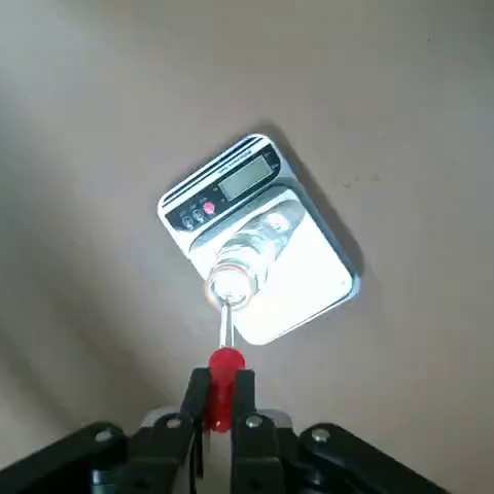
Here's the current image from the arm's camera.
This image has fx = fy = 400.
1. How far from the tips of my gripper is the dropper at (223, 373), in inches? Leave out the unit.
0.3
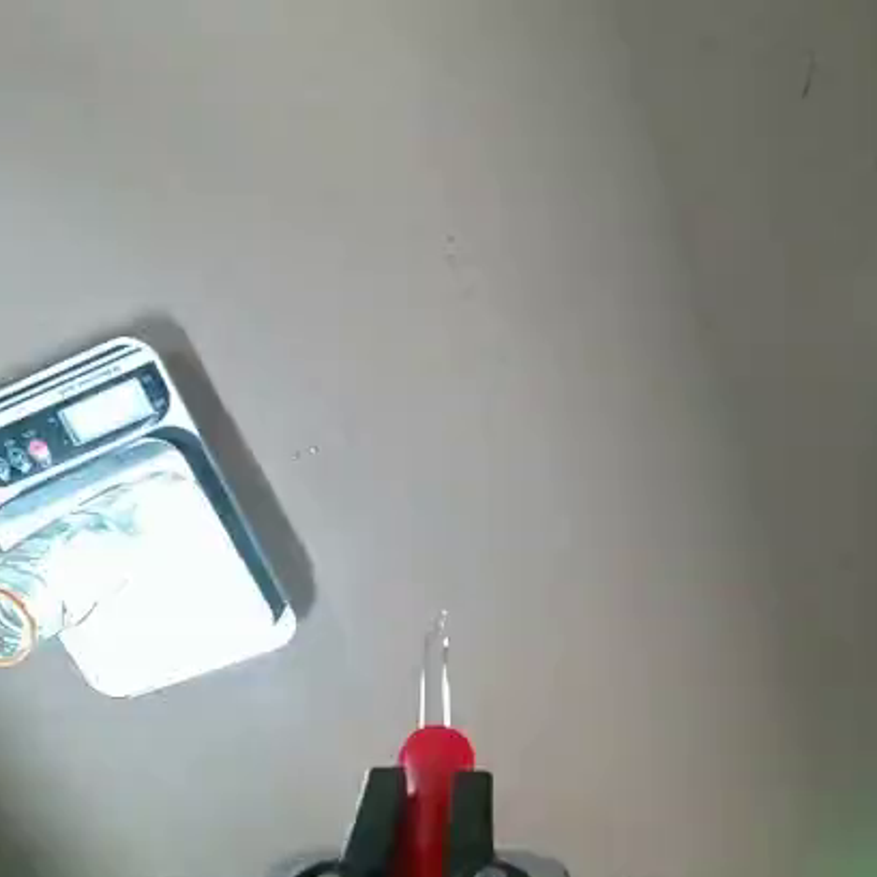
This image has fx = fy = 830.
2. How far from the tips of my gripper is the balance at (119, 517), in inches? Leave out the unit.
14.9
